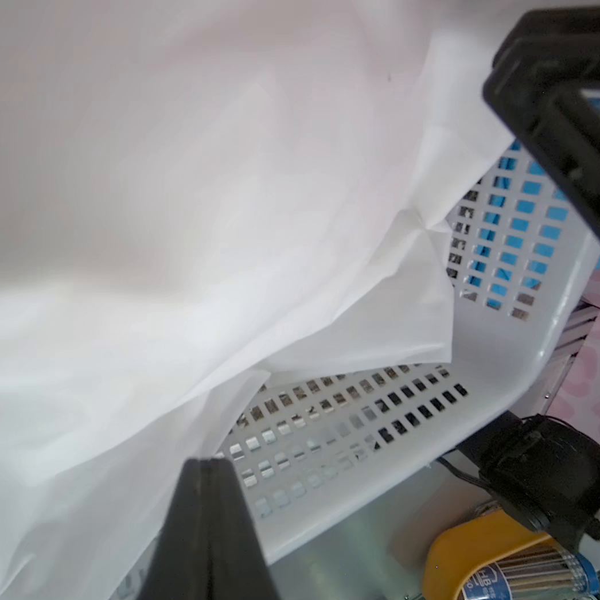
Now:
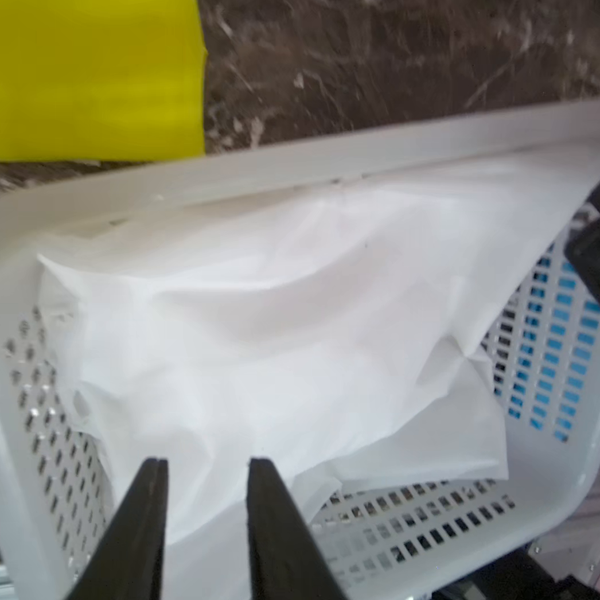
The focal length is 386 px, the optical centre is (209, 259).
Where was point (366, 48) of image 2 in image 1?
out of view
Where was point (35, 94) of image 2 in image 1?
out of view
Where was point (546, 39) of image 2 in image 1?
out of view
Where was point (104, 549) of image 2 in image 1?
on the gripper
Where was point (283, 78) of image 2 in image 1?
out of view
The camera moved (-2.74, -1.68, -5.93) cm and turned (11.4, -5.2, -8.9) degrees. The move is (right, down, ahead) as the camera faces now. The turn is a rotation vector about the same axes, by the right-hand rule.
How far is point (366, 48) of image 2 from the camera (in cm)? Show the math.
In image 1: out of view, so can't triangulate
Depth ≈ 24.7 cm
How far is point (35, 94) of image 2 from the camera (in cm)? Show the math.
In image 1: out of view, so can't triangulate
Depth ≈ 16.8 cm
